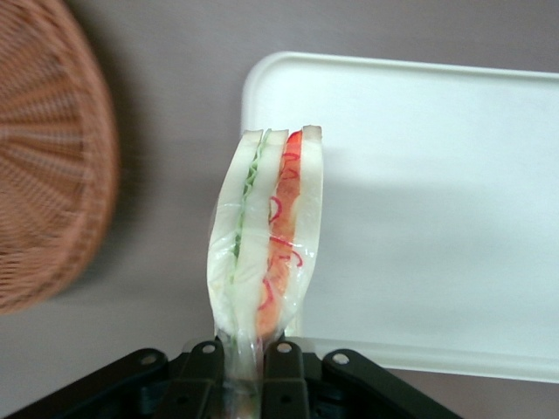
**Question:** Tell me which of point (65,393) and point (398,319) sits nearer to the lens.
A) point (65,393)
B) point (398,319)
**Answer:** A

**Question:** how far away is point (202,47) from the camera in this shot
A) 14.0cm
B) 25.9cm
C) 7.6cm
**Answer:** B

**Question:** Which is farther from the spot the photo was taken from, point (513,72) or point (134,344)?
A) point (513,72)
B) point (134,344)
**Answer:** B

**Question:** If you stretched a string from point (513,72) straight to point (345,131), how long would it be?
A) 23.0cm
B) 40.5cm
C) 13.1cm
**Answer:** C

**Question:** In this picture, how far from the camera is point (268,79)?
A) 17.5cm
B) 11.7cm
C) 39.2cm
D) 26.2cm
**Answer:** D

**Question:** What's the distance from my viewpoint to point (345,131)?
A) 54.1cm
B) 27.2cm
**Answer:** B

